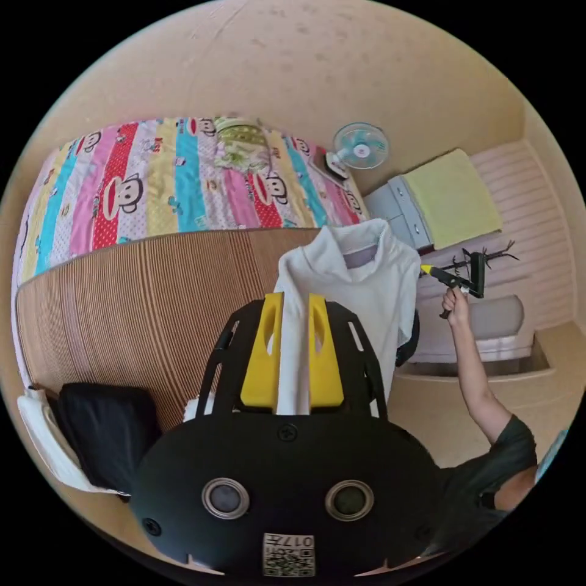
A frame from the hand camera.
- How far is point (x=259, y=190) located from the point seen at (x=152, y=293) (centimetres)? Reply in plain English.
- About 68.2 centimeters, straight-line.
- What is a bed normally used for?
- Sleeping or resting
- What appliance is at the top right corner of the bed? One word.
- Fan
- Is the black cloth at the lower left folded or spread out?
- The black cloth is folded.
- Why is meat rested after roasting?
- To keep its juices in
